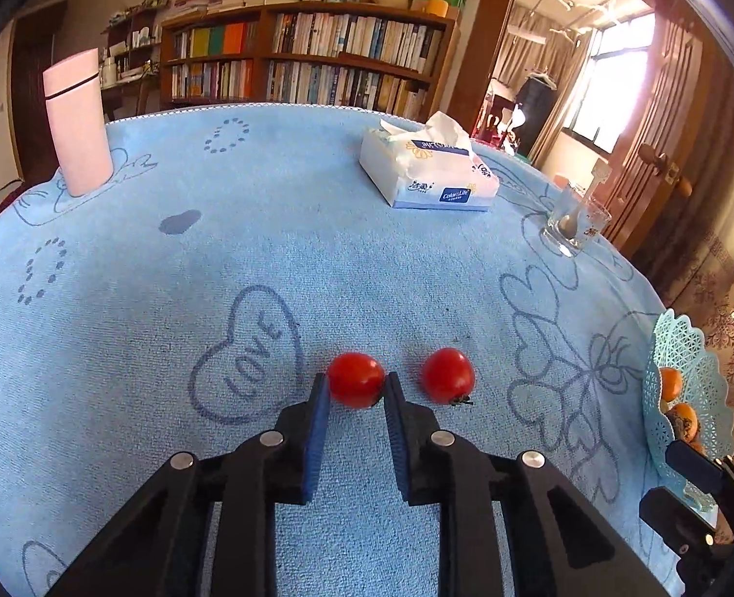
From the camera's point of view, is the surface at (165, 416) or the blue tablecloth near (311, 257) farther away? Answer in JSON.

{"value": "blue tablecloth near (311, 257)"}

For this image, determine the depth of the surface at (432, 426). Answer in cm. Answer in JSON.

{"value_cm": 8.8}

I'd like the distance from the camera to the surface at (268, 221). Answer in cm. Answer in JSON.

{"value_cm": 20.8}

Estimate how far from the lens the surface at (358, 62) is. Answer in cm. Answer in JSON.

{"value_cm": 91.2}

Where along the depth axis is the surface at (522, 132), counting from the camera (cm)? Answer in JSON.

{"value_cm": 345.3}

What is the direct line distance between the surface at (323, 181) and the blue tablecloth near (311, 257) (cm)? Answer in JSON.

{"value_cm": 10.6}

